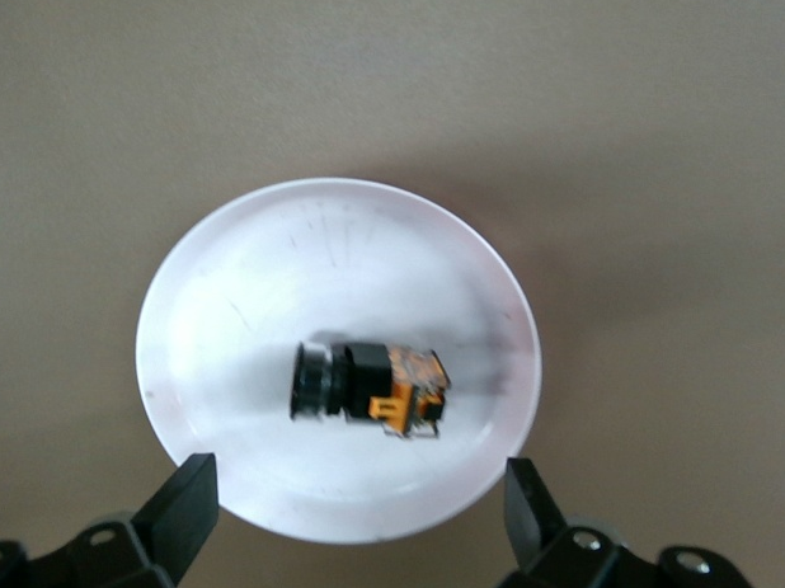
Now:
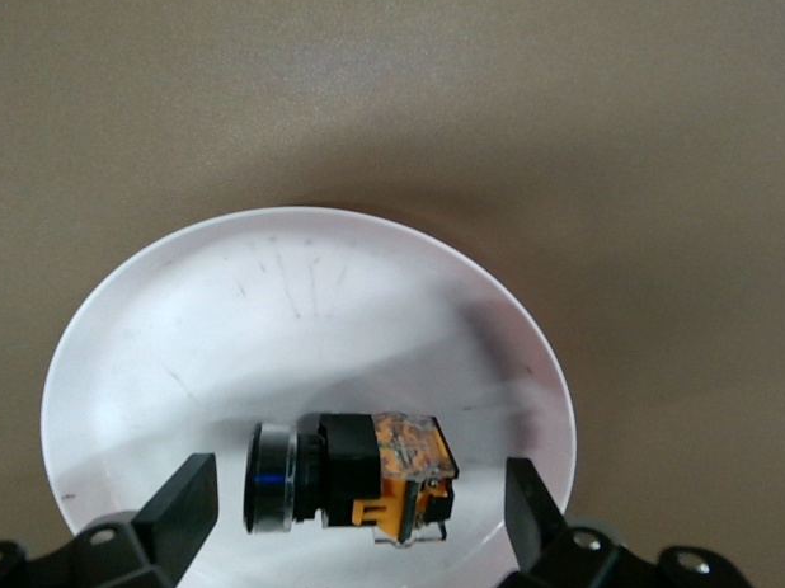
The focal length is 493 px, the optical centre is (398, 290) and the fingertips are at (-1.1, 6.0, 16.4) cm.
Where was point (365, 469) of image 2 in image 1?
[381, 376]
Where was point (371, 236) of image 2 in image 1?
[395, 205]
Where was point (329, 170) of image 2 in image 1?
[365, 153]
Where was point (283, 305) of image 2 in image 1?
[324, 256]
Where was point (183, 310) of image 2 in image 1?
[247, 256]
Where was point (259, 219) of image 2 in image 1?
[313, 186]
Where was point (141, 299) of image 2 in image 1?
[215, 245]
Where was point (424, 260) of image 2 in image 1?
[435, 226]
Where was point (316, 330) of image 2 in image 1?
[347, 277]
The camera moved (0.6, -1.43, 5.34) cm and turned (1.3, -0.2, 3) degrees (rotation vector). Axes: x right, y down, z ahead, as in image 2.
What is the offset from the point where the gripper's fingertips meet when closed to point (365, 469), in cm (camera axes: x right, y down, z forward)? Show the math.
Match in image 1: (381, 376)
Lens distortion: small
Without the rotation = (381, 376) rotated by (-1.3, 0.2, -3) degrees = (387, 388)
Disparity in y = 388 - 469 = -81 px
Pixels from centre = 388 - 290 = 98 px
Depth = (focal length * move down - pixels from centre * move ahead) / disparity = (493 * (-1.43) - 98 * 5.34) / (-81) = (-704.99 - 523.32) / (-81) = -1228.31 / (-81) = 15.2 cm
Right of the camera = (x - centre x) * depth / focal length = (365 - 398) * 15.2 / 493 = -1.0 cm
Down from the camera = (y - centre y) * depth / focal length = (469 - 290) * 15.2 / 493 = 5.5 cm
Offset = (right, down, depth) - fingertips = (-1.0, 5.5, 15.2) - (-1.1, 6.0, 16.4) = (0.1, -0.5, -1.2) cm
Is that point where the fingertips would close? yes
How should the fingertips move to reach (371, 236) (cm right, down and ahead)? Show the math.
Match in image 1: (395, 205)
Lens distortion: small
Without the rotation = (395, 205) rotated by (-1.3, 0.2, -3) degrees = (393, 217)
Disparity in x = 393 - 371 = 22 px
Pixels from centre = 393 - 398 = -5 px
Depth = (focal length * move right - pixels from centre * move ahead) / disparity = (493 * 0.6 - (-5) * 5.34) / 22 = (295.8 - (-26.7)) / 22 = 322.5 / 22 = 14.7 cm
Right of the camera = (x - centre x) * depth / focal length = (371 - 398) * 14.7 / 493 = -0.8 cm
Down from the camera = (y - centre y) * depth / focal length = (236 - 290) * 14.7 / 493 = -1.6 cm
Offset = (right, down, depth) - fingertips = (-0.8, -1.6, 14.7) - (-1.1, 6.0, 16.4) = (0.3, -7.6, -1.7) cm
Is that point where the fingertips would close? no
